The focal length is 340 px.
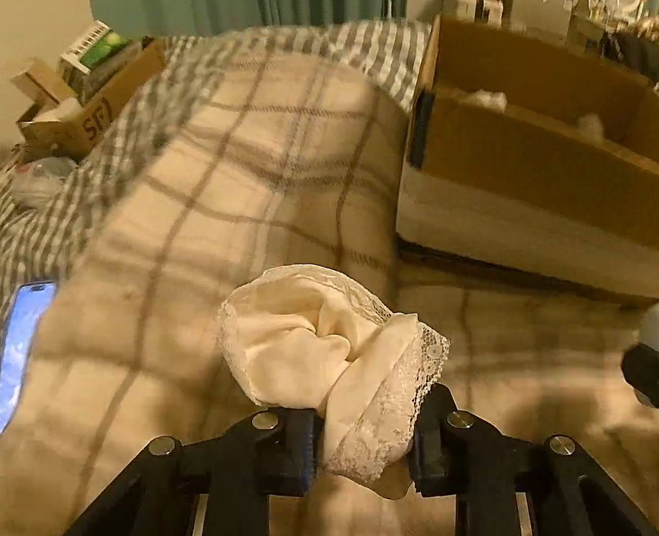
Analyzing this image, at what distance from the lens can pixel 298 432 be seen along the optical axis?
0.075m

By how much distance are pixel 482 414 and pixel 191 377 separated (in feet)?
0.466

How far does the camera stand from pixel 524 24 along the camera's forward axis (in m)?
1.296

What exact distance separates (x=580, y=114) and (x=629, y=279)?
18.1 centimetres

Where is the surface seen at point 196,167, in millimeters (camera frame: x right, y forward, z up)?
(-79, 186, 59)

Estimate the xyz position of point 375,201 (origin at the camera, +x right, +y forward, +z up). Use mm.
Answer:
(27, 197, 39)

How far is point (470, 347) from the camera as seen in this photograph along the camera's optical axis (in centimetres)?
17.0

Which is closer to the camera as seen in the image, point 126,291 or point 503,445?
point 503,445

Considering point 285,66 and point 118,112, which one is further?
point 118,112

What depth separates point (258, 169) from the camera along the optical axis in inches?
8.31

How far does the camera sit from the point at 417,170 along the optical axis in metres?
0.147

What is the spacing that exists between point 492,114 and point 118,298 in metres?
0.174

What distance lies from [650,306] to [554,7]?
2048mm

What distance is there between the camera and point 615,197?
4.44 inches

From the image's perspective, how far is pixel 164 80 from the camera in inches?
11.38

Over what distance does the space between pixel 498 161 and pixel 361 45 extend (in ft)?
0.854

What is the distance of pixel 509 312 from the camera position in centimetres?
17.7

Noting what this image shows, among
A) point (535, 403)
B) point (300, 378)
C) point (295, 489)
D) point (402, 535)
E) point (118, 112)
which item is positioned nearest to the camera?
point (295, 489)

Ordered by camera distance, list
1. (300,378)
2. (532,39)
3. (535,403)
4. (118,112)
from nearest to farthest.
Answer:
(300,378) → (535,403) → (532,39) → (118,112)

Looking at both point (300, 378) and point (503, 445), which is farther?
point (300, 378)

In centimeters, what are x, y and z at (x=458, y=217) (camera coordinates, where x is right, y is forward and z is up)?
(6.2, 15.7, 2.5)

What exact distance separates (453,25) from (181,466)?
0.319 metres

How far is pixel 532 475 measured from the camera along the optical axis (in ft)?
0.188
